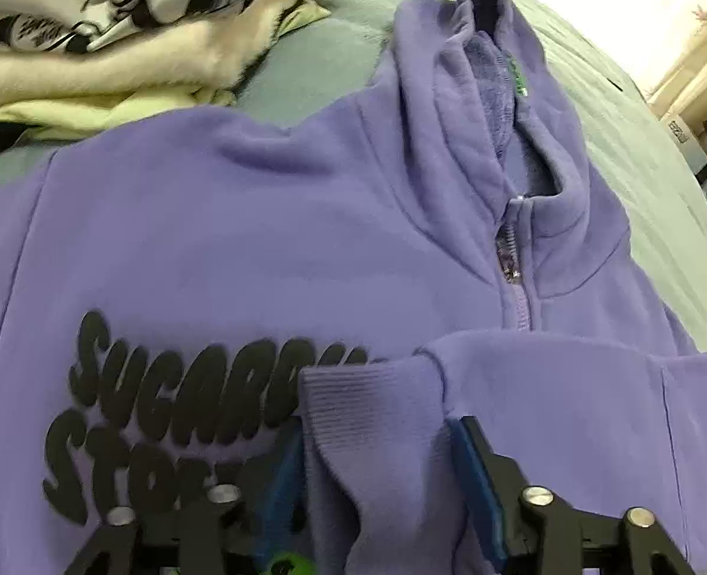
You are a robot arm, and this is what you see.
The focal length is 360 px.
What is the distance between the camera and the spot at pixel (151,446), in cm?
9.8cm
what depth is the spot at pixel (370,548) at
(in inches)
3.4in
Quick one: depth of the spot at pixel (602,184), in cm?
21.5cm
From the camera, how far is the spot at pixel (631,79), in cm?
66.6cm
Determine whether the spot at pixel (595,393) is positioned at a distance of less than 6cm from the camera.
No
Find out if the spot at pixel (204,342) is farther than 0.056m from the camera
Yes
